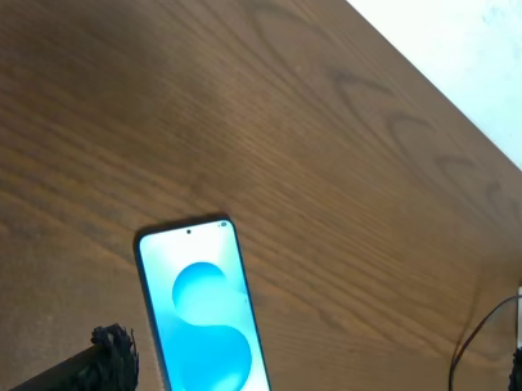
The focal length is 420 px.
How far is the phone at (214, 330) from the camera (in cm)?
30.4
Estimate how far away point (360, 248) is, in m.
0.428
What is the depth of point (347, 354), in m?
0.396
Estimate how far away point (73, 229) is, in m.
0.256
